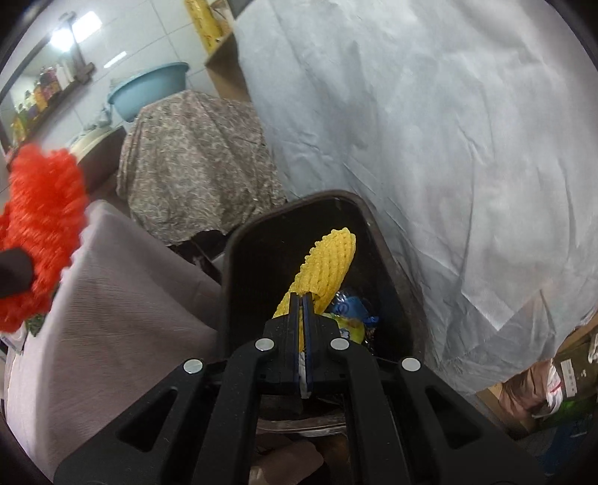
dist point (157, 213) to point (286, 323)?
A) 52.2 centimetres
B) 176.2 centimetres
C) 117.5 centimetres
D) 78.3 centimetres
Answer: D) 78.3 centimetres
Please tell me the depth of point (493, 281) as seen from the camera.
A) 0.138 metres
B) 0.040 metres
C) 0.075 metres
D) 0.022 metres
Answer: A) 0.138 metres
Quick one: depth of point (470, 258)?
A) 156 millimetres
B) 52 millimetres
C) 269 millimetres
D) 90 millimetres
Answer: A) 156 millimetres
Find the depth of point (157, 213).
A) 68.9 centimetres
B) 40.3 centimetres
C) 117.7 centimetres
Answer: A) 68.9 centimetres
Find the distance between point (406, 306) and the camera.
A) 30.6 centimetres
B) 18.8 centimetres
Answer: B) 18.8 centimetres
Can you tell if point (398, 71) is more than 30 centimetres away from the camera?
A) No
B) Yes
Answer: A) No
